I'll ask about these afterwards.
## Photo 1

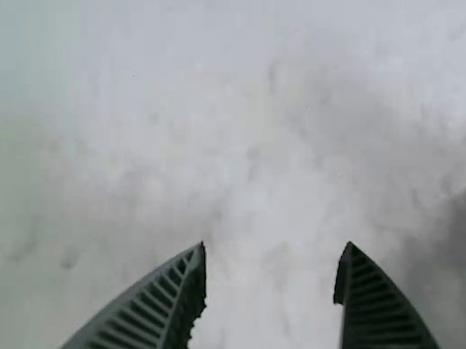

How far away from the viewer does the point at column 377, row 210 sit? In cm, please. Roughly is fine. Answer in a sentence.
From the viewpoint of this photo, the point at column 377, row 210 is 18 centimetres away.
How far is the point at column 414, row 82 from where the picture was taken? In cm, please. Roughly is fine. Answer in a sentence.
From the lens, the point at column 414, row 82 is about 19 centimetres away.
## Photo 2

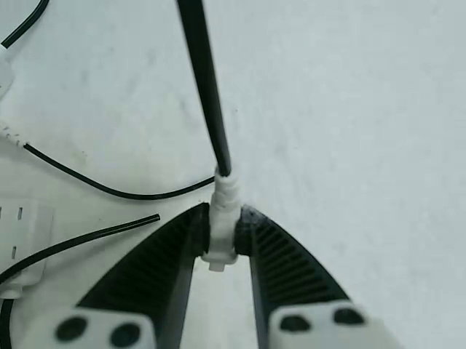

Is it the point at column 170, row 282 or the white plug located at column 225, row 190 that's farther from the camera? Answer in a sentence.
Checking the point at column 170, row 282 against the white plug located at column 225, row 190, the farther from the camera turns out to be the white plug located at column 225, row 190.
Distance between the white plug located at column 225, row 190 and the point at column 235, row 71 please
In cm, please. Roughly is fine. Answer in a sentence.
The direct distance between the white plug located at column 225, row 190 and the point at column 235, row 71 works out to 13 centimetres.
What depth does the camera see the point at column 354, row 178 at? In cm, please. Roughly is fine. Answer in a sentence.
The distance from the camera to the point at column 354, row 178 comes out to 21 centimetres.
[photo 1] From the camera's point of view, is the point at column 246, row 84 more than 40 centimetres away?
nope
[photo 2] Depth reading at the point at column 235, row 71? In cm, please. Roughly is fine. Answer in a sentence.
From the lens, the point at column 235, row 71 is about 23 centimetres away.
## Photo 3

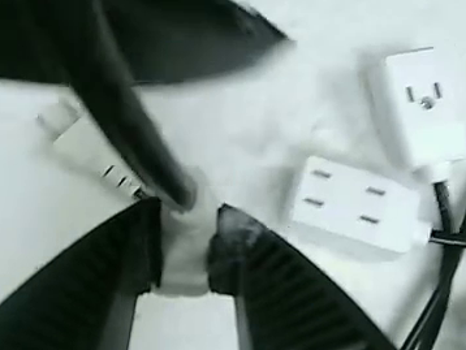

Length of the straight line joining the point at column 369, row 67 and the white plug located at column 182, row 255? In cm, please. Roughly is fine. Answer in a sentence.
From the point at column 369, row 67 to the white plug located at column 182, row 255 it is 19 centimetres.
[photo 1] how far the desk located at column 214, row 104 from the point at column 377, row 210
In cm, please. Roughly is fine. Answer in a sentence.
Between the desk located at column 214, row 104 and the point at column 377, row 210, the distance is 9 centimetres.
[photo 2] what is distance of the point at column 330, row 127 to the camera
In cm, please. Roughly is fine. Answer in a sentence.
Seen from the camera, the point at column 330, row 127 lies at a depth of 22 centimetres.
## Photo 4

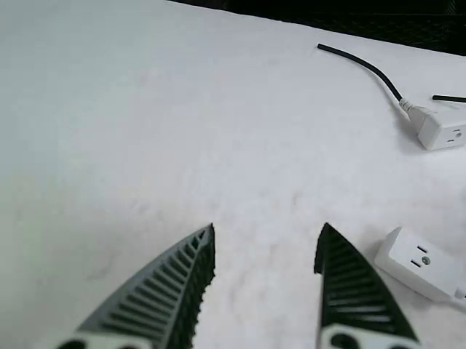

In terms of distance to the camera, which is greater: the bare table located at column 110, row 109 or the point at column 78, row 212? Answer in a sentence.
In terms of distance to the camera, between the bare table located at column 110, row 109 and the point at column 78, row 212 the larger belongs to the bare table located at column 110, row 109.
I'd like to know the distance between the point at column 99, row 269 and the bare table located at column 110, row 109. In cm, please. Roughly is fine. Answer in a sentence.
The point at column 99, row 269 and the bare table located at column 110, row 109 are 14 centimetres apart.
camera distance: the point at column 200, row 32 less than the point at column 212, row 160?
nope
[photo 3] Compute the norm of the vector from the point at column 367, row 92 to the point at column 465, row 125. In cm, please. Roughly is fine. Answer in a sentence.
The real-world distance between the point at column 367, row 92 and the point at column 465, row 125 is approximately 5 centimetres.
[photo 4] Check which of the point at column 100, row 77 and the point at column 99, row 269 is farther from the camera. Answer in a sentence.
Between the point at column 100, row 77 and the point at column 99, row 269, the object deeper in the scene is the point at column 100, row 77.
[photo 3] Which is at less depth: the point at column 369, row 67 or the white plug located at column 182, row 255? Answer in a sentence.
Of the point at column 369, row 67 and the white plug located at column 182, row 255, the shallower in depth is the white plug located at column 182, row 255.
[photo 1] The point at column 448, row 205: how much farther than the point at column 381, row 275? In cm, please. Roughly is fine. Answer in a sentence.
Behind the point at column 381, row 275, at a greater camera distance, sits the point at column 448, row 205, by 7 centimetres.
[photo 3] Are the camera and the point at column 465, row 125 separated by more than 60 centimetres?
nope
